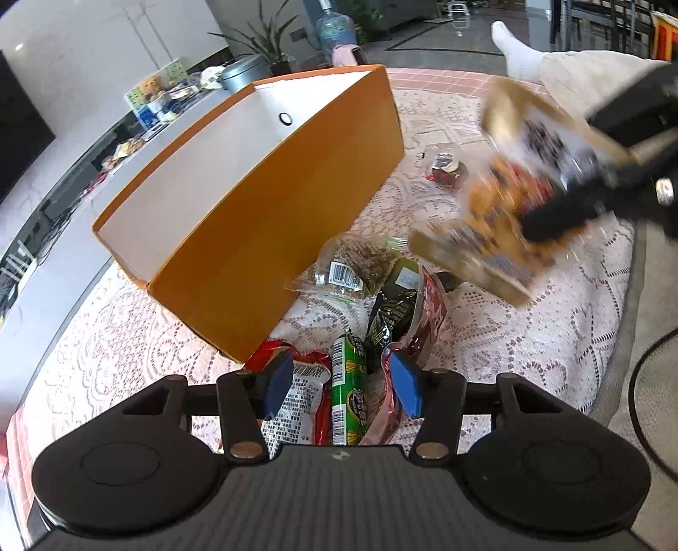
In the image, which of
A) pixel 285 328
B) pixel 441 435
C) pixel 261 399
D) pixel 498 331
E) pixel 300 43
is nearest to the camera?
pixel 441 435

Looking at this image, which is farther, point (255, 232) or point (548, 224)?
point (255, 232)

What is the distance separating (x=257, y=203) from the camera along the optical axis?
0.200 metres

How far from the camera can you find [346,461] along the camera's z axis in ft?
0.188

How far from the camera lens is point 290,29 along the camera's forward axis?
1.767 meters

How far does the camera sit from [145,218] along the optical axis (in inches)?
12.53

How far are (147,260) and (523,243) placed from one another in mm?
382

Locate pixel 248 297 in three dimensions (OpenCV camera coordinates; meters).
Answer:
(-0.066, 0.010, 0.223)

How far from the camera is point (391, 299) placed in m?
0.206

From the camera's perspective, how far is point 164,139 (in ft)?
4.302

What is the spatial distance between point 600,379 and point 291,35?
8.467 feet

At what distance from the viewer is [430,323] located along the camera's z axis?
7.24 inches

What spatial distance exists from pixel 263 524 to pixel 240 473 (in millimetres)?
14

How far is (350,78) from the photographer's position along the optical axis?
0.958ft

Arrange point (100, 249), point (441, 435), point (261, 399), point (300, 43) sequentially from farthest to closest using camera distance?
point (300, 43) → point (100, 249) → point (261, 399) → point (441, 435)

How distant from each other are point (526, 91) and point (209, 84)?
1834 millimetres

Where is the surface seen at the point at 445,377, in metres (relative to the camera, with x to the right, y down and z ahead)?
(0.035, 0.031, 0.097)

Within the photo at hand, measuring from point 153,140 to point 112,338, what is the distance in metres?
1.393

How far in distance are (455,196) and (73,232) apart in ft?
5.350

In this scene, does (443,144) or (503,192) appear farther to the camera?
(443,144)

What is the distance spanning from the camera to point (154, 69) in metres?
1.246

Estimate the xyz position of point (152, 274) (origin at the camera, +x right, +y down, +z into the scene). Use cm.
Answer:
(-23.5, -1.1, 34.7)

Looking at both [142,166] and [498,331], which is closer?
[498,331]
